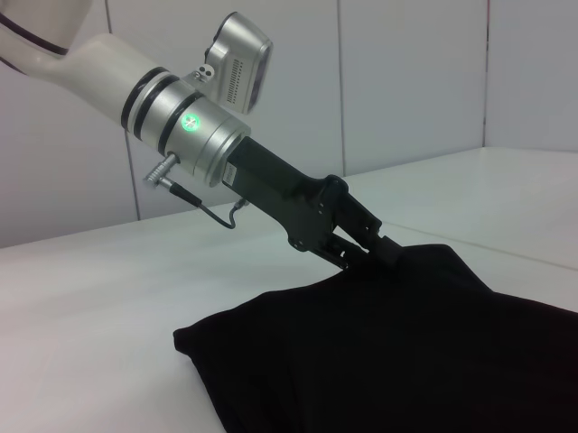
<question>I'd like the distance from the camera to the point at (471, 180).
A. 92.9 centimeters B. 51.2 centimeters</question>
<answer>A.</answer>
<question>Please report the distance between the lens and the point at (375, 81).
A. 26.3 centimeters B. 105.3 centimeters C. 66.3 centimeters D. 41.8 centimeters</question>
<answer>B.</answer>
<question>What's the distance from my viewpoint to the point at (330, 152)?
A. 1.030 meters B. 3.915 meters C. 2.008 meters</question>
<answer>A.</answer>
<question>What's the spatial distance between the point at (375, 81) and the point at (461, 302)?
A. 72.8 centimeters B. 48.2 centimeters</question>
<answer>A.</answer>
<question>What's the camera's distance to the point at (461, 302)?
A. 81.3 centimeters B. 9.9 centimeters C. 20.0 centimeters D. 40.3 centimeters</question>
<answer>D.</answer>
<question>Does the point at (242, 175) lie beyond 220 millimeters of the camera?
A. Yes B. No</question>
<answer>A.</answer>
